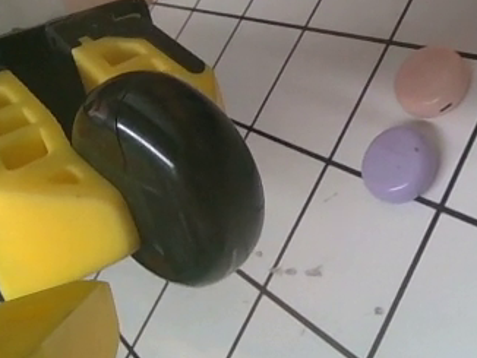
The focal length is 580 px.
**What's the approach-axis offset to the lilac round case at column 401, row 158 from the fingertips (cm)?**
23.0

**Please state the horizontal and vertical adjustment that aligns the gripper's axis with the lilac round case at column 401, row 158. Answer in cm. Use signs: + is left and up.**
[-5.4, -11.9]

